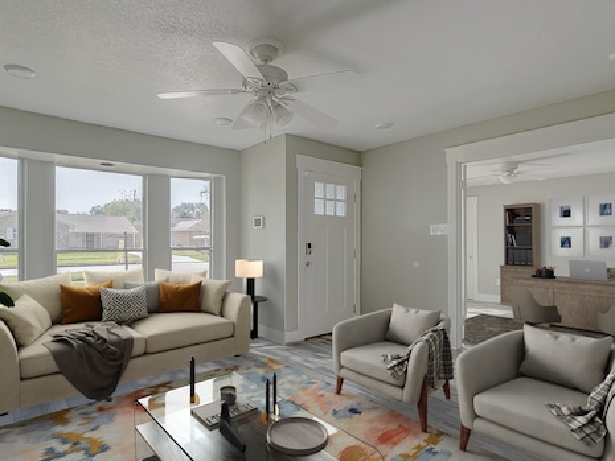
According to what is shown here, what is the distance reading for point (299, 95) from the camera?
3.32 metres

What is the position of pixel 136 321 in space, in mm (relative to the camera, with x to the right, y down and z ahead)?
(-1747, 928, 3501)

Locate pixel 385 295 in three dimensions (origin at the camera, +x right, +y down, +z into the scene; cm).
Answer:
(106, 90, 511)

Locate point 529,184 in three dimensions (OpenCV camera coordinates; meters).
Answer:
(4.39, -0.93, 7.56)

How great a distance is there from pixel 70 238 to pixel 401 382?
3.88 m

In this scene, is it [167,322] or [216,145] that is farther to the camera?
[216,145]

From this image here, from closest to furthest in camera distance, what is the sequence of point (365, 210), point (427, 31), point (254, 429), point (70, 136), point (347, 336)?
point (254, 429), point (427, 31), point (347, 336), point (70, 136), point (365, 210)

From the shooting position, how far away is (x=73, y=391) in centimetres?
271

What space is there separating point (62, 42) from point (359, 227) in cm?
415

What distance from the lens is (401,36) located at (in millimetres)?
2347

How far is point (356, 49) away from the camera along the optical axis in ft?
8.17

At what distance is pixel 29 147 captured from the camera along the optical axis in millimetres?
3458

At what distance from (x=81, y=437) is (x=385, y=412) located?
2188 mm

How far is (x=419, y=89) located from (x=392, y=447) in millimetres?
2795

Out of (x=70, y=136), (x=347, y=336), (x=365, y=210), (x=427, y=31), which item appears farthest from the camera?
(x=365, y=210)

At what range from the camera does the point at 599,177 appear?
6.82m

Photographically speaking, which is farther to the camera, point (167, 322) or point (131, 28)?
point (167, 322)

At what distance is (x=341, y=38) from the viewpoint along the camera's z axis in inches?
92.5

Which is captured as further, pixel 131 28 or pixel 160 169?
pixel 160 169

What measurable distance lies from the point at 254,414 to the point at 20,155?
3.65m

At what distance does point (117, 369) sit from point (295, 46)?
288 centimetres

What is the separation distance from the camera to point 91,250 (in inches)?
165

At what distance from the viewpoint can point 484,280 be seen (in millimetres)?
7979
